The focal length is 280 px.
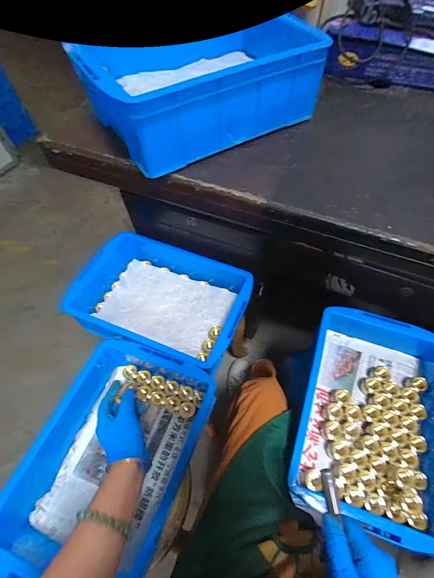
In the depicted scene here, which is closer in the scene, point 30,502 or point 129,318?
point 30,502

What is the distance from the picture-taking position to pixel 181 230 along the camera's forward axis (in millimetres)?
648

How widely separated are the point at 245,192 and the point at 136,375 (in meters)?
0.42

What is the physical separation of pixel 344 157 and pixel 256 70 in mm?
185

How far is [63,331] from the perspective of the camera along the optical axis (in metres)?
1.39

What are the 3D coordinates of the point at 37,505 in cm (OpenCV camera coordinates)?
(-30.5, 37.2, 47.0)

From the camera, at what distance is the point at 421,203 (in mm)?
425

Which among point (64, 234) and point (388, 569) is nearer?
point (388, 569)

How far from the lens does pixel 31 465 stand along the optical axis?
45.4cm

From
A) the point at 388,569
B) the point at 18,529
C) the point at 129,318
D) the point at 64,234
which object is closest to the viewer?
the point at 388,569

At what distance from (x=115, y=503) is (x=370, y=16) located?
2.924ft

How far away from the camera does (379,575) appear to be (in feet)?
0.76

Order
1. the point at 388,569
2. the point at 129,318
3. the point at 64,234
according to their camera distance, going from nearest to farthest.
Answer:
the point at 388,569, the point at 129,318, the point at 64,234

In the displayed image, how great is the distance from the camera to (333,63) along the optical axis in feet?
1.99

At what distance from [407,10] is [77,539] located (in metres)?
0.95

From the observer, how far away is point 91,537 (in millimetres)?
290

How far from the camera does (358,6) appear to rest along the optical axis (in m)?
0.56

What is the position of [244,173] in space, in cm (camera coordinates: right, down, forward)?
(4.6, -17.8, 46.2)

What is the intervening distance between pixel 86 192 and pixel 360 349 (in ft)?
4.90

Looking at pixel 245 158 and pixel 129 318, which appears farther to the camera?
pixel 129 318

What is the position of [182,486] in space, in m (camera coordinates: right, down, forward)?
(-0.061, 0.362, 0.488)

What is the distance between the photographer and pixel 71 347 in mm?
1399

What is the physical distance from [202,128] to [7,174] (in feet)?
5.62
